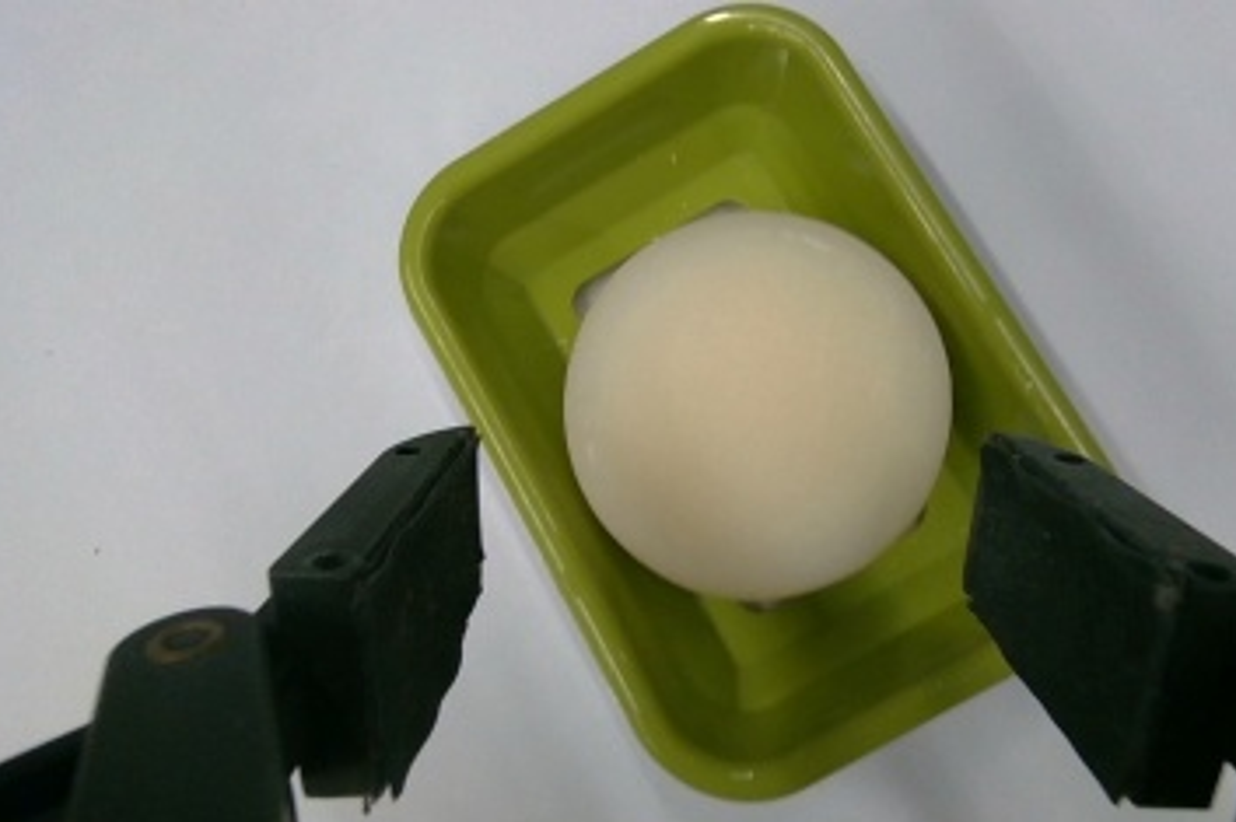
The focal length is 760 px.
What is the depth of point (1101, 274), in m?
0.159
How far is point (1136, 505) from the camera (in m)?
0.075
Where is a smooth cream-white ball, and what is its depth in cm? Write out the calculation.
Pixel: (758, 393)
Edge pixels: (725, 597), (789, 214)
Apparent span = √((789 - 725)² + (597 - 214)²) = 388 px
Physical span ≈ 6.4 cm
Distance from the camera = focal length × physical span / apparent span = 760 × 6.4 / 388 = 12.5 cm
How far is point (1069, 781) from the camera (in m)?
0.152
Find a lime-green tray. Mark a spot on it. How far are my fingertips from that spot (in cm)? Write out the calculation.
Where the fingertips would meet: pixel (710, 463), depth ≈ 11.2 cm
Lime-green tray: pixel (730, 117), depth ≈ 15.6 cm
Forward = object depth - fingertip depth = 15.6 - 11.2 = 4.4 cm
Right of the fingertips ≈ 0.8 cm
Down from the fingertips ≈ -6.9 cm
Total distance = √(forward² + right² + down²) = √(4.4² + 0.8² + (-6.9)²) = 8.2 cm
